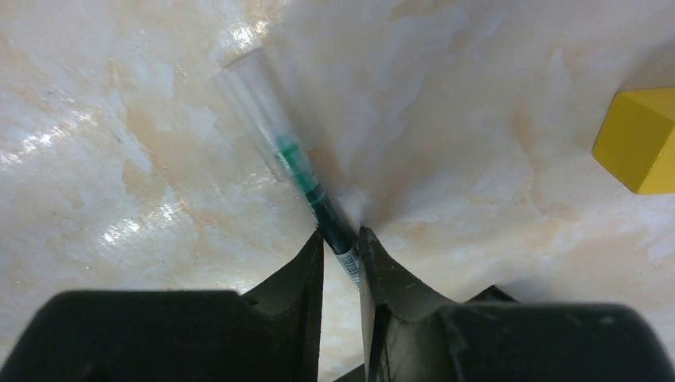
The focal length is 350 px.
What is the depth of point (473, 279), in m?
0.169
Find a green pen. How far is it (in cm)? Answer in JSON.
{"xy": [306, 179], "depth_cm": 13.1}
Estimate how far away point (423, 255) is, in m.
0.159
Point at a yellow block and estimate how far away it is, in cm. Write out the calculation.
Location: (641, 142)
Opposite edges: (633, 90), (633, 192)
Apparent size = 192 − 90 = 102 px
Physical size ≈ 3.3 cm
Distance from the camera = focal length × physical size ÷ apparent size = 350 × 3.3 ÷ 102 = 11.3 cm
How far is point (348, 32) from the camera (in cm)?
10.2
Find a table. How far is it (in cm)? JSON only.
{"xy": [120, 143], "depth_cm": 12.5}
